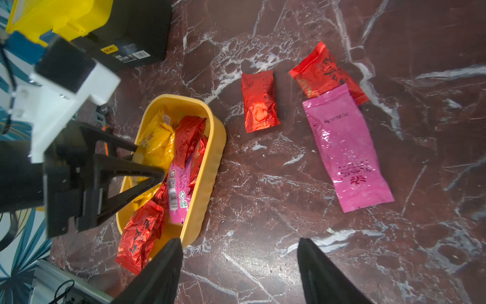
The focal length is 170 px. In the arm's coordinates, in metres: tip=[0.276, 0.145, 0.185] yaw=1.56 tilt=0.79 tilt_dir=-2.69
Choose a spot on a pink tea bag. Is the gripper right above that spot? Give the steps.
Pink tea bag: pixel (336, 120)
Going straight down, the gripper lands at: (288, 213)
Error right in the image ≈ 0.070 m
Error up in the image ≈ 0.107 m
Image right, in the arm's axes = (cos(yaw), sin(yaw)) = (cos(1.56), sin(1.56)) = (0.011, 1.000)
Image up, in the arm's axes = (-sin(yaw), cos(yaw)) = (-1.000, 0.011)
Move = error right × image right + error up × image up = 0.070 × (0.011, 1.000) + 0.107 × (-1.000, 0.011) = (-0.106, 0.071) m
Goal = tip + move = (0.276, 0.145) + (-0.106, 0.071) = (0.170, 0.216) m
Distance to move = √((-0.106)² + 0.071²) = 0.128 m
Lined up (within 0.02 m)? 0.128 ≥ 0.02, so no
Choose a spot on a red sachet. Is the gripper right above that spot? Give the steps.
Red sachet: pixel (318, 73)
Going straight down, the gripper lands at: (288, 213)
Error right in the image ≈ 0.055 m
Error up in the image ≈ 0.176 m
Image right, in the arm's axes = (cos(yaw), sin(yaw)) = (cos(1.56), sin(1.56)) = (0.011, 1.000)
Image up, in the arm's axes = (-sin(yaw), cos(yaw)) = (-1.000, 0.011)
Move = error right × image right + error up × image up = 0.055 × (0.011, 1.000) + 0.176 × (-1.000, 0.011) = (-0.175, 0.057) m
Goal = tip + move = (0.276, 0.145) + (-0.175, 0.057) = (0.101, 0.202) m
Distance to move = √((-0.175)² + 0.057²) = 0.184 m
Lined up (within 0.02 m)? 0.184 ≥ 0.02, so no
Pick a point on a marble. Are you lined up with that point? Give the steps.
Marble: pixel (407, 248)
Going straight down, the gripper lands at: (288, 213)
Error right in the image ≈ 0.130 m
Error up in the image ≈ -0.029 m
Image right, in the arm's axes = (cos(yaw), sin(yaw)) = (cos(1.56), sin(1.56)) = (0.011, 1.000)
Image up, in the arm's axes = (-sin(yaw), cos(yaw)) = (-1.000, 0.011)
Move = error right × image right + error up × image up = 0.130 × (0.011, 1.000) + (-0.029) × (-1.000, 0.011) = (0.030, 0.130) m
Goal = tip + move = (0.276, 0.145) + (0.030, 0.130) = (0.306, 0.275) m
Distance to move = √(0.030² + 0.130²) = 0.133 m
Lined up (within 0.02 m)? 0.133 ≥ 0.02, so no
